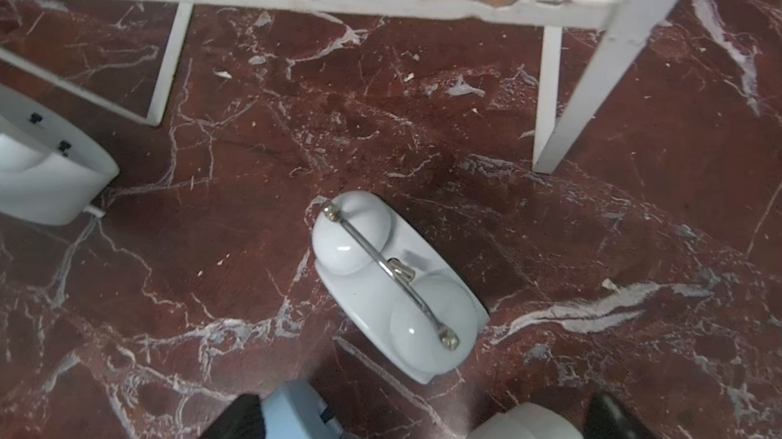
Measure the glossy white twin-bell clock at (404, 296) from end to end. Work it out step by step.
Physical span ≈ 8.0 cm
Edge pixels: (323, 208), (463, 360)
Span in pixels = √((463 - 323)² + (360 - 208)²) = 207 px
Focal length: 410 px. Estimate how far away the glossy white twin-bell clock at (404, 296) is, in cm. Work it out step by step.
Distance = focal length · physical span / span in pixels = 410 · 8.0 / 207 = 15.8 cm
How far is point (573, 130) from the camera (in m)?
0.185
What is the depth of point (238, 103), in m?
0.305
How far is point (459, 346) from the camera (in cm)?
16.0
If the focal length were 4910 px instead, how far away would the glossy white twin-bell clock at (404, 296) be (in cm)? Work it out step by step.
Distance = focal length · physical span / span in pixels = 4910 · 8.0 / 207 = 189.8 cm
